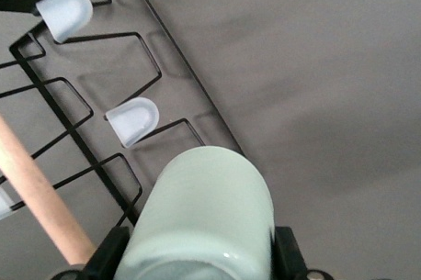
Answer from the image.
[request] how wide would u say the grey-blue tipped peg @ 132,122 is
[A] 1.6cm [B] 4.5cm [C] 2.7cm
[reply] [C]
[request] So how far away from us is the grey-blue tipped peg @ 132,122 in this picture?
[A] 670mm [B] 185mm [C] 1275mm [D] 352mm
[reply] [B]
